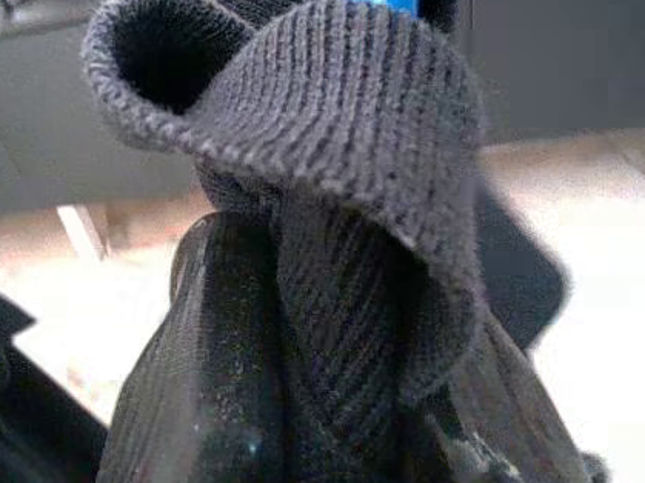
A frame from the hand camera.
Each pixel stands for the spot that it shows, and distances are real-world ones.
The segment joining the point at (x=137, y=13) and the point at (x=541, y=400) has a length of 6.1 centimetres.
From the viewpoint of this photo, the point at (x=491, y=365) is 6.3 centimetres away.
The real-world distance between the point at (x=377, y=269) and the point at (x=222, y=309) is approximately 1.7 centimetres.
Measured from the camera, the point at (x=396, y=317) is 6.2 centimetres away.
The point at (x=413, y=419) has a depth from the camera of 6.0 centimetres.
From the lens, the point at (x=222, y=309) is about 6.5 centimetres away.
